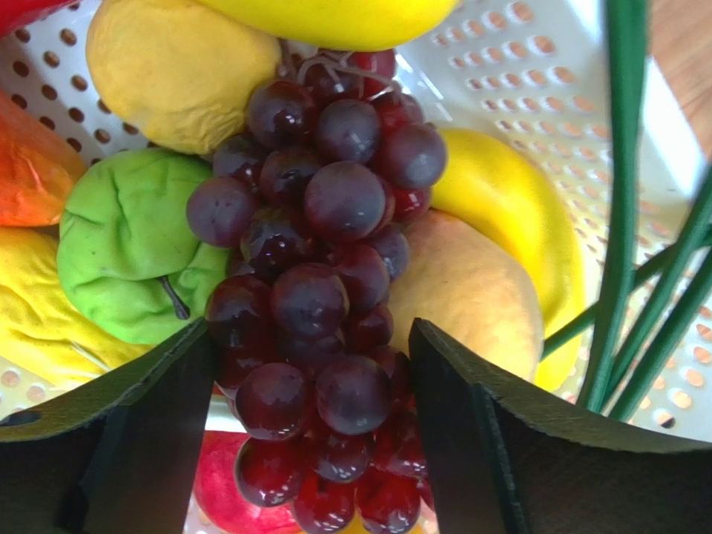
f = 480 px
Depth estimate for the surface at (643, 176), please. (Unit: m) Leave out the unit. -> 0.157
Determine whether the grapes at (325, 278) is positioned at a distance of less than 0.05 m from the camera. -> no
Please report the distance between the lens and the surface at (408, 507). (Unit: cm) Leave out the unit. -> 13.3
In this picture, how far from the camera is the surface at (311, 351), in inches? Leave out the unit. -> 4.9
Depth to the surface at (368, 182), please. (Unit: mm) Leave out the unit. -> 123
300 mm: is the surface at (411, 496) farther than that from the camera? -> no
